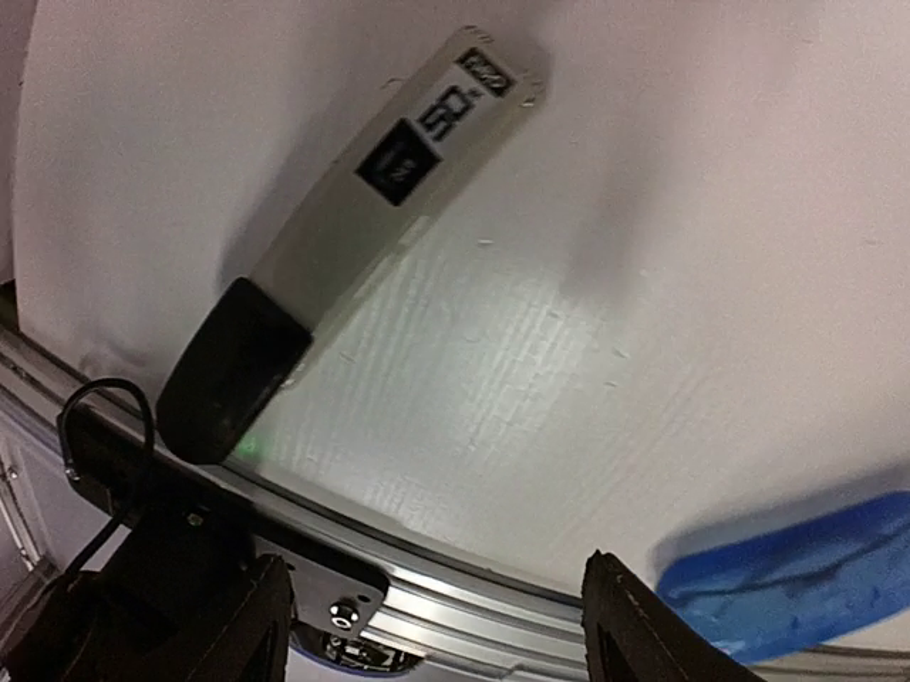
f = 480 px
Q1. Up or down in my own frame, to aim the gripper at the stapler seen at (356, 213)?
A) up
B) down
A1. A) up

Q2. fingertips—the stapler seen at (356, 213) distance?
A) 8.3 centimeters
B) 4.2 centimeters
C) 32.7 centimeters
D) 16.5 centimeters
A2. A) 8.3 centimeters

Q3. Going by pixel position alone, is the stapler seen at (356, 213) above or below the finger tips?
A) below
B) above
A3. B) above

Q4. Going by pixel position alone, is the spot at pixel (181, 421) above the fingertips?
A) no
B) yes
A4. B) yes

